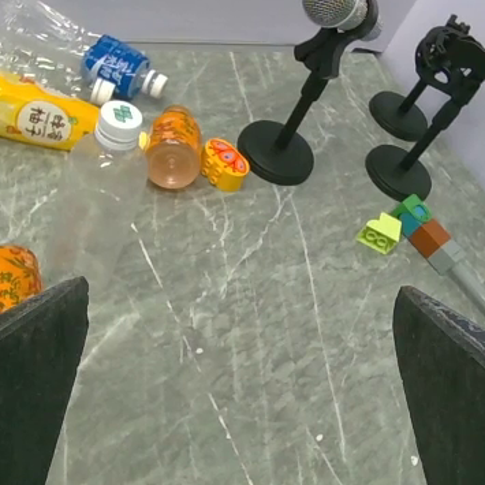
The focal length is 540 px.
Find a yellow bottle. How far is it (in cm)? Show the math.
Pixel: (3, 104)
Endpoints: (5, 137), (21, 79)
Apparent span = sqrt((21 - 5)**2 + (137 - 79)**2) = 60 px
Actual span ~ 6.3 cm
Distance = focal length * actual span / apparent span = 540 * 6.3 / 60 = 56.7 cm
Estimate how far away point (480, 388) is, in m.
0.089
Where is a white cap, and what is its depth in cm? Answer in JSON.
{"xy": [155, 81], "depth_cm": 67.1}
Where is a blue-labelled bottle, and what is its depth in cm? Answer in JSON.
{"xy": [85, 49], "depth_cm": 65.7}
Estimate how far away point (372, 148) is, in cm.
83.8
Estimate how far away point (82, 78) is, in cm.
62.5
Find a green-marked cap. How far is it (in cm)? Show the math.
Pixel: (118, 122)
Endpoints: (112, 150), (125, 103)
Apparent span = sqrt((125 - 112)**2 + (150 - 103)**2) = 49 px
Actual span ~ 3.5 cm
Distance = focal length * actual span / apparent span = 540 * 3.5 / 49 = 38.6 cm
